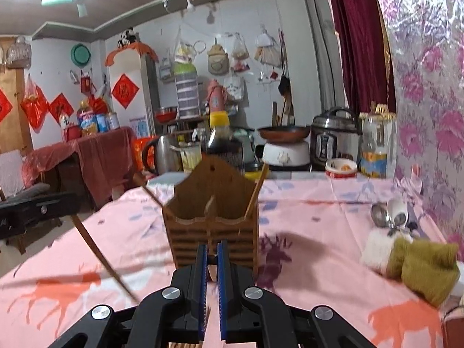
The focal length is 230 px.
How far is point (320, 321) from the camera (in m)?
0.060
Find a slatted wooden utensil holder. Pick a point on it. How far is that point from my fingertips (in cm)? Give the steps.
Where the fingertips would meet: at (215, 253), depth ≈ 12.9 cm
Slatted wooden utensil holder: at (203, 196), depth ≈ 37.6 cm
Ahead = object depth − fingertip depth = 37.6 − 12.9 = 24.7 cm
Right of the fingertips ≈ -1.7 cm
Down from the fingertips ≈ -2.9 cm
Distance = √(ahead² + right² + down²) = √(24.7² + (-1.7)² + (-2.9)²) = 24.9 cm
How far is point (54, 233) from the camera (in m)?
1.693
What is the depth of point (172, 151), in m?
1.136
